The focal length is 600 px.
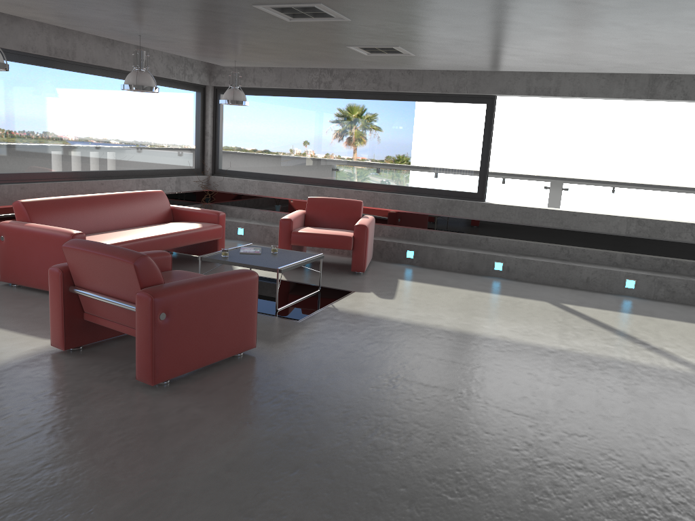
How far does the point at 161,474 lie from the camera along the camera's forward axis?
302cm

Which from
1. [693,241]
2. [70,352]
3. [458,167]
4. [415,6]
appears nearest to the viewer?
[415,6]

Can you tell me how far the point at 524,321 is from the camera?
6.20 meters

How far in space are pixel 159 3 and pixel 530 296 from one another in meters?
5.11

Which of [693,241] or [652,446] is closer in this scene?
[652,446]

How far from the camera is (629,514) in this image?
2939 mm

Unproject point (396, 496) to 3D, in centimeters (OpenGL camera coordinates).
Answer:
(24, -116, -296)

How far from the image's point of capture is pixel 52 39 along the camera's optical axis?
714 centimetres

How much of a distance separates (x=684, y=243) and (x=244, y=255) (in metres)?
5.55

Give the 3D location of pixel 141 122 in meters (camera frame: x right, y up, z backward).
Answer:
(-3.04, 2.04, -8.89)

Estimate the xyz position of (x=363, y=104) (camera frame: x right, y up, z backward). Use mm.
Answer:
(245, 2405, -9251)

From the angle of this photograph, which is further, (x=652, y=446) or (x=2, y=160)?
(x=2, y=160)

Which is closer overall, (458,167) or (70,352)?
(70,352)

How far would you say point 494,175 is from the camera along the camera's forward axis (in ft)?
35.3

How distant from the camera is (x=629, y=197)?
1006 cm

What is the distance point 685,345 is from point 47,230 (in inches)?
246

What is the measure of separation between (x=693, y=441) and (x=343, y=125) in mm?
6907

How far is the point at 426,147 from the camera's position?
8.98 metres

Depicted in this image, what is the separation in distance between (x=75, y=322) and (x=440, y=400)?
9.00 feet

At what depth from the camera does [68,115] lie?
7.68 meters

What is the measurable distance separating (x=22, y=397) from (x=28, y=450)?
71 cm

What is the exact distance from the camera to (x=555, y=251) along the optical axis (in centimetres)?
831

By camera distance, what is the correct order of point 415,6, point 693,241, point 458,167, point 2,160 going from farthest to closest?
point 458,167 → point 693,241 → point 2,160 → point 415,6
